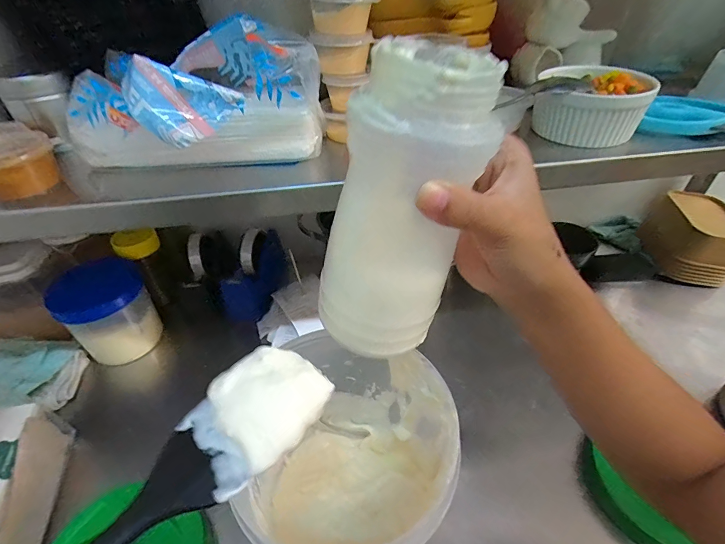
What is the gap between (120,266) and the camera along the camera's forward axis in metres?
0.595

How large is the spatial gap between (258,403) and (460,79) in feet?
0.519

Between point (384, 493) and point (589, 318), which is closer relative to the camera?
point (589, 318)

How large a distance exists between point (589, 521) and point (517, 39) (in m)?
0.564

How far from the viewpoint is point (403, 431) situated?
14.48 inches

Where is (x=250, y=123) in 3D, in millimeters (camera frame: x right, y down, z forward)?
(-95, -126, 325)

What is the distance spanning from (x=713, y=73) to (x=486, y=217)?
1.505 feet

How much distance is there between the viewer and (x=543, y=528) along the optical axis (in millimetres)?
440

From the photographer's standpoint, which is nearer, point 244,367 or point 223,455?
point 223,455

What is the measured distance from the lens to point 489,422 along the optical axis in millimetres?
465

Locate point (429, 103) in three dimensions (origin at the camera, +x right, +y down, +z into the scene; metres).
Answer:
(0.024, -0.062, 0.140)

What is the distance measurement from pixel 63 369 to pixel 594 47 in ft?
2.701

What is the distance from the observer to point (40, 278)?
54.4 centimetres

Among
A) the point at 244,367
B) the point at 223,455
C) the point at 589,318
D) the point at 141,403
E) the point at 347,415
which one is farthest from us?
the point at 141,403

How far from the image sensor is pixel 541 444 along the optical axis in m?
0.442

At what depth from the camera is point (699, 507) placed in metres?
0.247

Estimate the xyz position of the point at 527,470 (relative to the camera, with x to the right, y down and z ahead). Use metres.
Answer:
(0.195, 0.235, 0.451)

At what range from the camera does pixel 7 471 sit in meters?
0.398

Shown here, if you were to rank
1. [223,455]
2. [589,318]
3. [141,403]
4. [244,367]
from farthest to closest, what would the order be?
[141,403], [589,318], [244,367], [223,455]

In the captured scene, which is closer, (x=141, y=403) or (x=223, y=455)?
(x=223, y=455)

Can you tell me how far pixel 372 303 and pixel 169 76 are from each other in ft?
0.712

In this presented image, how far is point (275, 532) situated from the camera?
1.070 ft

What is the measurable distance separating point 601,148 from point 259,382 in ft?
1.131
